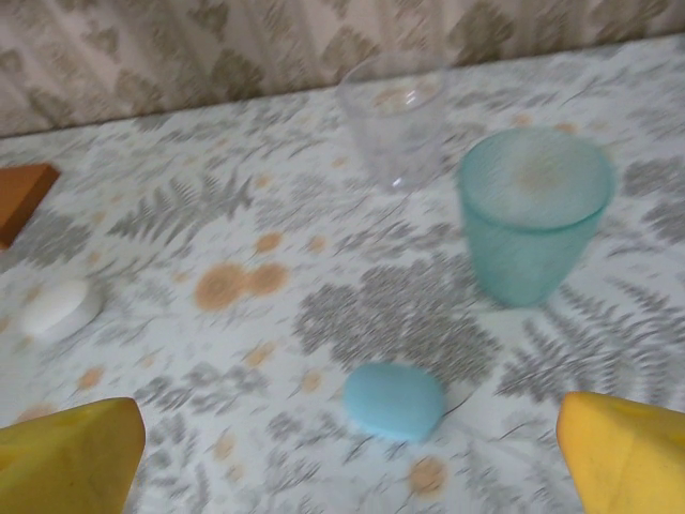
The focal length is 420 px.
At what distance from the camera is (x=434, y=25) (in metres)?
0.439

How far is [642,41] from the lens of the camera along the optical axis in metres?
0.417

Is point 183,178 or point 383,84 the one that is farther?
point 183,178

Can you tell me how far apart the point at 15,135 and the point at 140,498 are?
0.607 metres

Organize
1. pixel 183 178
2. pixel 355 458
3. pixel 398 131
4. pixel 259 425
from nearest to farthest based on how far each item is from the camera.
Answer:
pixel 355 458 → pixel 259 425 → pixel 398 131 → pixel 183 178

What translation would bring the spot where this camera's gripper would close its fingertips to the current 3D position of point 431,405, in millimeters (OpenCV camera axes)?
(47, 47, 138)

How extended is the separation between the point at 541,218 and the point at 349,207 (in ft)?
0.608

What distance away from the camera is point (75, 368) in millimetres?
332

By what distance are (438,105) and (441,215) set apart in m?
0.088

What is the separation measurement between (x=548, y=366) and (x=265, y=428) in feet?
0.599

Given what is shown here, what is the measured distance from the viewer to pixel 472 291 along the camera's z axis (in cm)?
29.6

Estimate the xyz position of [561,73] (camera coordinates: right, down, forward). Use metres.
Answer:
(0.216, -0.184, 0.415)

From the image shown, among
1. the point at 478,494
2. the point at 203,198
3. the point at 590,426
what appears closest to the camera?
the point at 590,426

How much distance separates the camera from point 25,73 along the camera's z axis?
0.532m

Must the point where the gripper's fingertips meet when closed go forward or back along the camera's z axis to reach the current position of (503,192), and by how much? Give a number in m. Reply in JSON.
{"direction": "forward", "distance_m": 0.133}

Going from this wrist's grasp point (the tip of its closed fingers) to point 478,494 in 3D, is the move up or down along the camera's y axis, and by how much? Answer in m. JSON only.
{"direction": "down", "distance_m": 0.093}

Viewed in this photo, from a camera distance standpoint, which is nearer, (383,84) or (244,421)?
(244,421)

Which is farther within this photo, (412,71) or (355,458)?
(412,71)

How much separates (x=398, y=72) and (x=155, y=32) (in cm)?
31.1

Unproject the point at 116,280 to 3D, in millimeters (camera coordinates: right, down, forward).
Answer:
(-211, 21, 382)

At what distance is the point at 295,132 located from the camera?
1.487ft

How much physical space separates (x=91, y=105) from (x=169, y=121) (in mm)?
131

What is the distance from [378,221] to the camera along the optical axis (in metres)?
0.353

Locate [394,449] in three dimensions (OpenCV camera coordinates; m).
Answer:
(0.029, 0.114, 0.247)

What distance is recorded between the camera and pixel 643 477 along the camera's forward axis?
2.72 inches

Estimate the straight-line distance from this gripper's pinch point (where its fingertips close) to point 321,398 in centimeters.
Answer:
19.1

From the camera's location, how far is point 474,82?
17.14 inches
